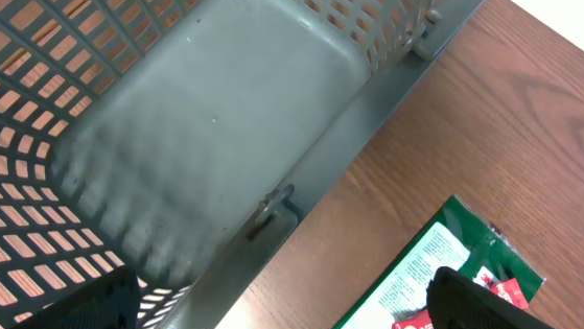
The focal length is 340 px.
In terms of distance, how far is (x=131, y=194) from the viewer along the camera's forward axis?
0.39m

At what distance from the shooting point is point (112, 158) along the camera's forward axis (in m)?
0.40

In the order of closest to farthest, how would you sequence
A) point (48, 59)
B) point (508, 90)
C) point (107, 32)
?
point (48, 59), point (107, 32), point (508, 90)

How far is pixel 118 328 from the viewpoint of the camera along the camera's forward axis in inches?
3.34

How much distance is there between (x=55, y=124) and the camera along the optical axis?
369 mm

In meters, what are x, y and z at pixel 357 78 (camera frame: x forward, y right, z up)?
(0.433, 0.083, 0.109)

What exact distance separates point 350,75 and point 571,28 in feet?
1.02

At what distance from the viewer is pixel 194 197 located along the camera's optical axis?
0.39 metres

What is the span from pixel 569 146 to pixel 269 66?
39.8 cm

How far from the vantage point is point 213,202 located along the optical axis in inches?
15.44

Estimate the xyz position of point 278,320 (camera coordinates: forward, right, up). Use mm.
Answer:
(384, -16, -177)

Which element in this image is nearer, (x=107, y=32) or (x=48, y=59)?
(x=48, y=59)

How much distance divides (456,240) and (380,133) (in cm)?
15.6

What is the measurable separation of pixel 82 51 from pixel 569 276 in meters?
0.60

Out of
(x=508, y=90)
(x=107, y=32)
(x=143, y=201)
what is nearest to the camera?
(x=107, y=32)

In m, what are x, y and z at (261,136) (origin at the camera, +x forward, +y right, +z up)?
(0.412, -0.037, 0.034)

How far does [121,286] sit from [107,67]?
0.35 meters

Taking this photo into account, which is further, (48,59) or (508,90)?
(508,90)

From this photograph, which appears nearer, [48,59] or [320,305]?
[48,59]

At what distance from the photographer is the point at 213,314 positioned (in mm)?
169

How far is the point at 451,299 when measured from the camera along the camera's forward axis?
0.278 feet

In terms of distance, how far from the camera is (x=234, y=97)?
42.0 cm

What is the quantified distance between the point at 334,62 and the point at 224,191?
0.707 ft
